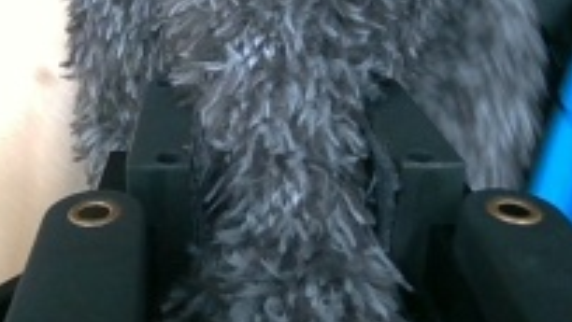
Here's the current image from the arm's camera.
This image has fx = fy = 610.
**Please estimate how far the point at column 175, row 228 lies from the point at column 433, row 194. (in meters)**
0.034 m

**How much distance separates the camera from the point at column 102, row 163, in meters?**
0.099 m

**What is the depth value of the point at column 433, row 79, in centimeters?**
9.8 cm

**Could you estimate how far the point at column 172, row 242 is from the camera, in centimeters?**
8.2 cm

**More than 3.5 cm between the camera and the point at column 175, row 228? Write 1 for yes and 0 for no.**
1

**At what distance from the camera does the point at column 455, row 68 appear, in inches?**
3.9 in

